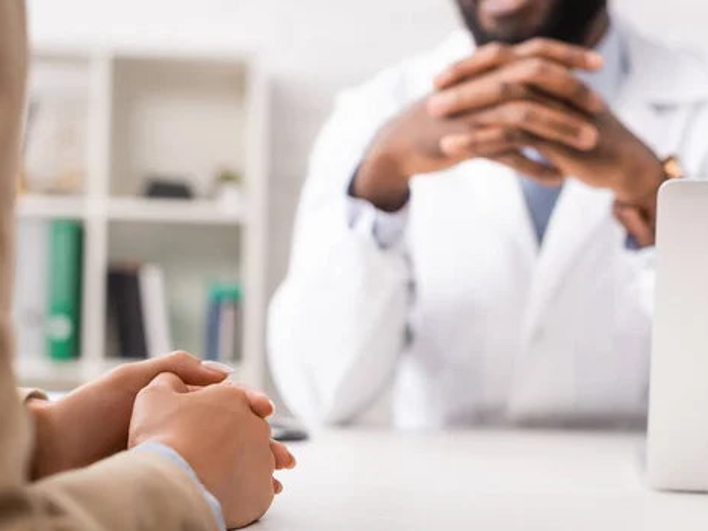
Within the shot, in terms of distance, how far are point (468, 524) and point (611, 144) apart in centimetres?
93

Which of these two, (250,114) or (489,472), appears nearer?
(489,472)

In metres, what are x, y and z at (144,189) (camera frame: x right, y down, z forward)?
(-0.67, -0.24, 3.01)

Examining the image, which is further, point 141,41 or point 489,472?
point 141,41

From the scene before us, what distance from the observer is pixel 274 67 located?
3.08m

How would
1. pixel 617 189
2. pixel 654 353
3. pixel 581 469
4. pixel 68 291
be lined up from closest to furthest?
1. pixel 654 353
2. pixel 581 469
3. pixel 617 189
4. pixel 68 291

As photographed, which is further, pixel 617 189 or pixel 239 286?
pixel 239 286

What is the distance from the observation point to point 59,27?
3087 mm

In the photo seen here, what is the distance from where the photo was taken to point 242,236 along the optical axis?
306 centimetres

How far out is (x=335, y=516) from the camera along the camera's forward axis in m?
0.78

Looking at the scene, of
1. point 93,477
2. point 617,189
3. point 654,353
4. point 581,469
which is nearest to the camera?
point 93,477

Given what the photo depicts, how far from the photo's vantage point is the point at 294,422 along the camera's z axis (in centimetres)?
156

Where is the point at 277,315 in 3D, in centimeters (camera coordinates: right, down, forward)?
(-15, 10, 188)

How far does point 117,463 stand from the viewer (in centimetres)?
60

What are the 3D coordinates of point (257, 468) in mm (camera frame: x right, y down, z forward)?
(-76, 160, 744)

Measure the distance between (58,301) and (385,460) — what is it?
76.2 inches

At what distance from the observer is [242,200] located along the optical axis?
9.51 feet

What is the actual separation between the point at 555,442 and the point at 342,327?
21.5 inches

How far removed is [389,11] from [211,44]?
1.93ft

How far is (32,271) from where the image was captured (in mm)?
2861

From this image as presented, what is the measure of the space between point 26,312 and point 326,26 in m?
1.30

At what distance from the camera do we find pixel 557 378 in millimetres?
1906

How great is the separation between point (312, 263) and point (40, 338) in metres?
1.38
